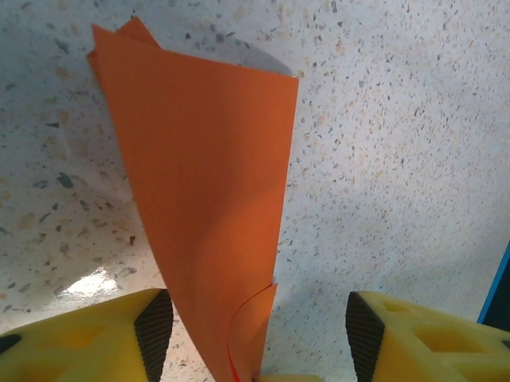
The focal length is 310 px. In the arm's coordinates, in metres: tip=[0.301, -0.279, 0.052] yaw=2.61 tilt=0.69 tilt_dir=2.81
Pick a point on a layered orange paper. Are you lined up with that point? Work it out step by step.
Layered orange paper: at (204, 125)
Spot straight below the gripper: (201, 254)
Offset right in the image ~ 0.004 m
Offset up in the image ~ 0.049 m
Image right, in the arm's axes = (cos(yaw), sin(yaw)) = (cos(2.61), sin(2.61)) = (-0.862, 0.507)
Image up, in the arm's axes = (-sin(yaw), cos(yaw)) = (-0.507, -0.862)
Move = offset right * image right + offset up * image up = 0.004 * (-0.862, 0.507) + 0.049 * (-0.507, -0.862) = (-0.028, -0.040) m
Target = tip + move = (0.301, -0.279) + (-0.028, -0.040) = (0.273, -0.319) m
Length of the move = sqrt((-0.028)**2 + (-0.040)**2) = 0.049 m
Lined up (within 0.02 m)? 0.049 >= 0.02, so no
